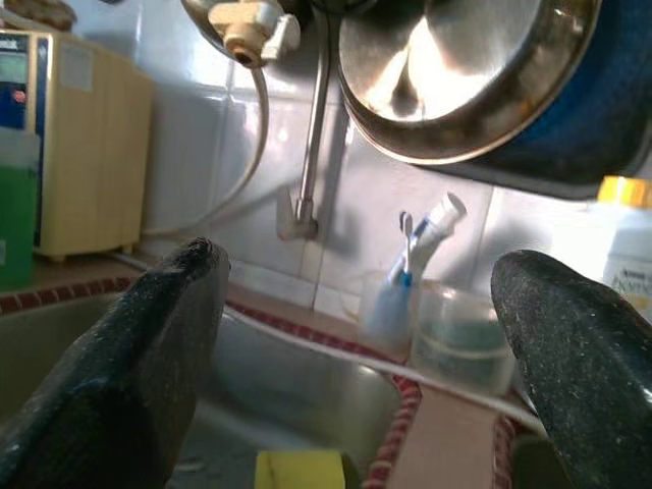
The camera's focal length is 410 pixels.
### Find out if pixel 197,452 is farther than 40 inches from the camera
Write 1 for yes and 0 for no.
0

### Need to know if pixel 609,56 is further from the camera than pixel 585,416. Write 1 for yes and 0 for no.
1

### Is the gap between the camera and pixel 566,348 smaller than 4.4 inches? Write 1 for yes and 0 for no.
1

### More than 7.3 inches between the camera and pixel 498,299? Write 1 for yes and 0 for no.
0

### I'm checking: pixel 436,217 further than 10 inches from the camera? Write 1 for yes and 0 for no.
1

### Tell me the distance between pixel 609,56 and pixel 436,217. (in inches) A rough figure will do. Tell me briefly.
8 inches or so.

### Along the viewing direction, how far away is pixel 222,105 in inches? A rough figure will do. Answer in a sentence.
Its depth is about 24 inches.

